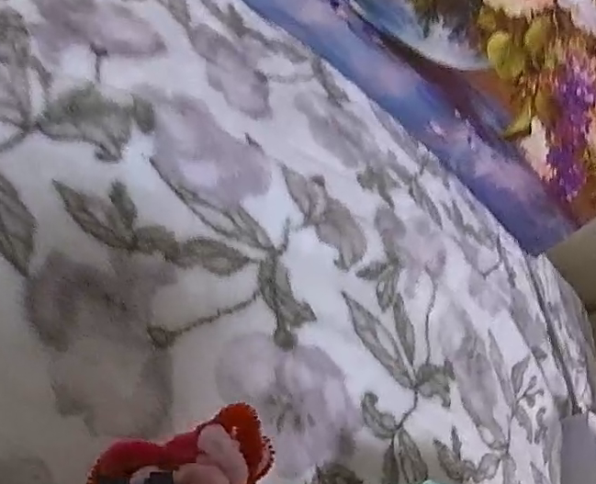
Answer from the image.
### Can you tell how far the spot at (9, 328) is from the camera?
Roughly 6 in

### Can you tell how far the spot at (387, 52) is from the camera?
Roughly 15 in

### Can you tell how far the spot at (71, 292) is from the camera?
Roughly 7 in

### Can you tell how far the spot at (365, 14) is from the camera?
Roughly 14 in

### Can you tell how far the spot at (145, 385) is from the camera?
Roughly 7 in

